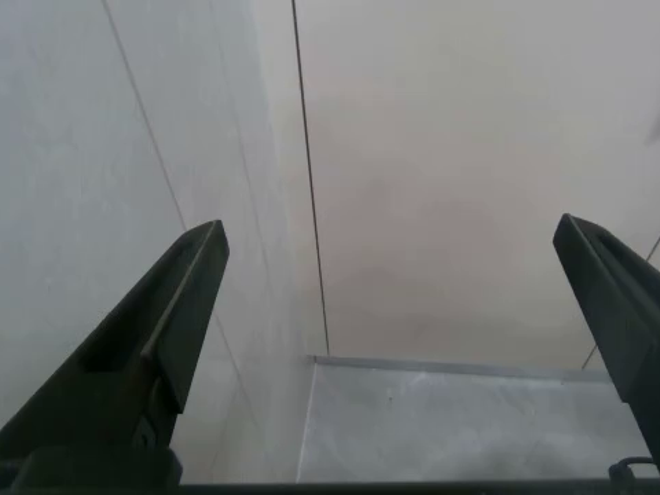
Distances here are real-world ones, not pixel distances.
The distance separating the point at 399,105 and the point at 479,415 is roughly 54.7 centimetres.
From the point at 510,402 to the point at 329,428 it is 30.8 centimetres.
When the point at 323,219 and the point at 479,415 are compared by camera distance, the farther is the point at 479,415.
